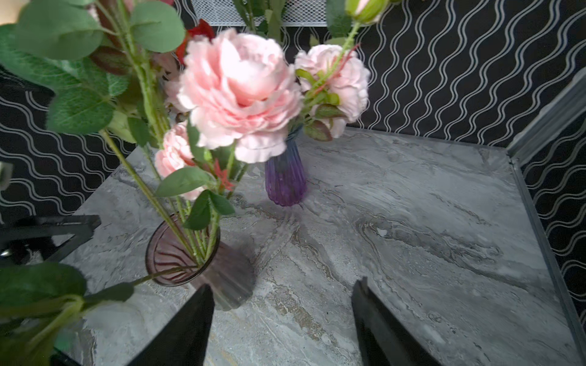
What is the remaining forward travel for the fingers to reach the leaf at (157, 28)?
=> 4.7 in
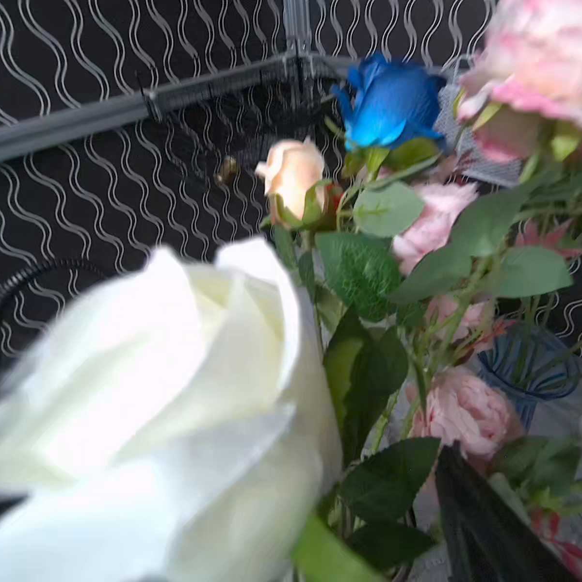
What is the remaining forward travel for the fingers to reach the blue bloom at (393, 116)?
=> 4.7 in
